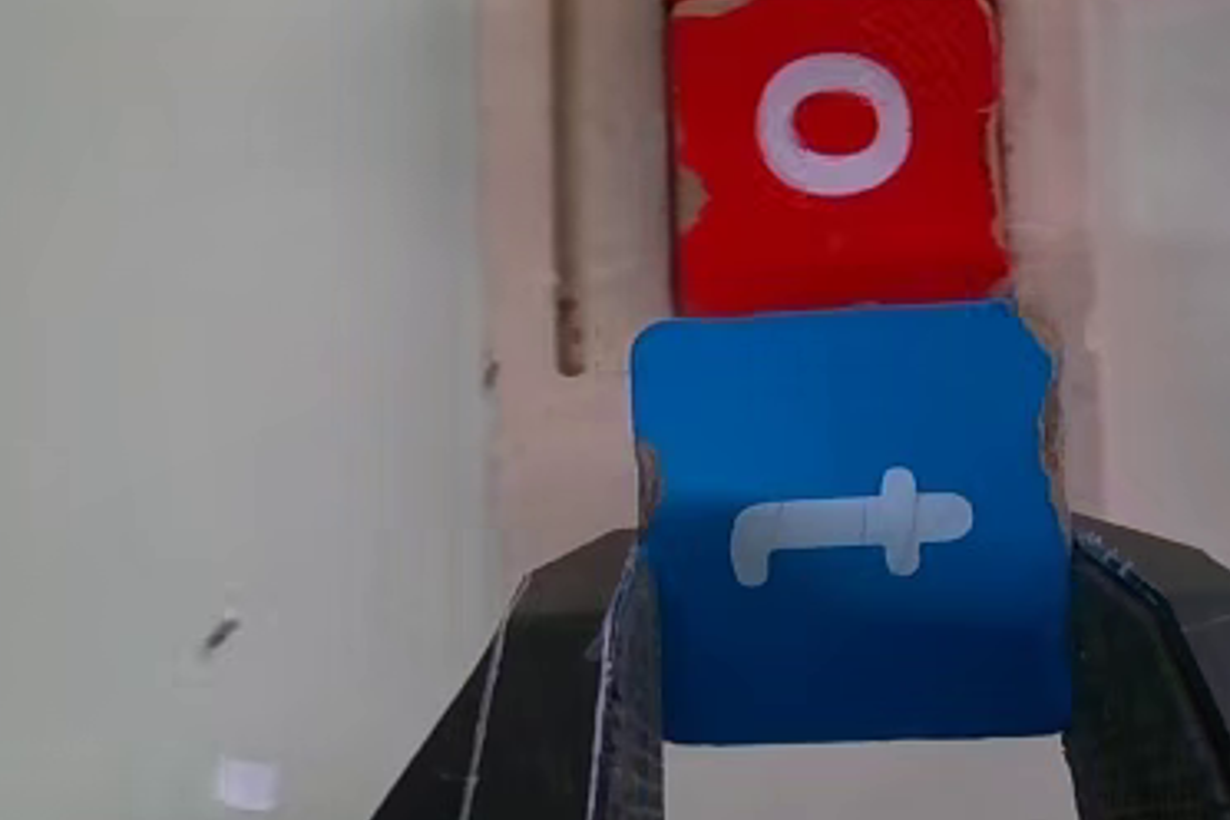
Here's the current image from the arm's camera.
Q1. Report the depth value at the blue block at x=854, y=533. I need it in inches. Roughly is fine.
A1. 4 inches

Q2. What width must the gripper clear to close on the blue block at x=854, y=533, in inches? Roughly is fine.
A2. 1 inch

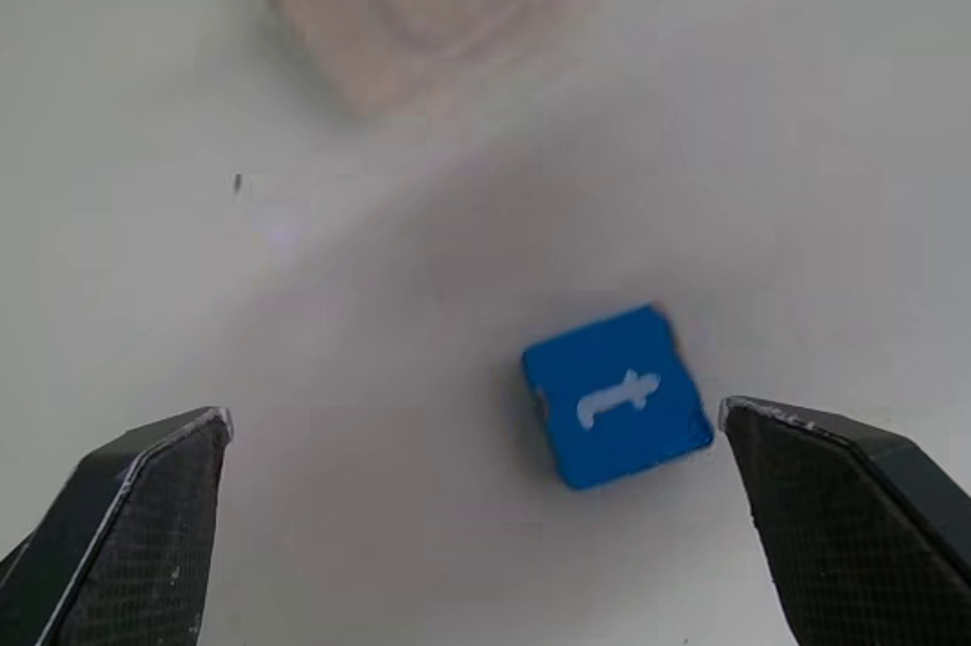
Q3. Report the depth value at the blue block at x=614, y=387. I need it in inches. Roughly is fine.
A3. 5 inches

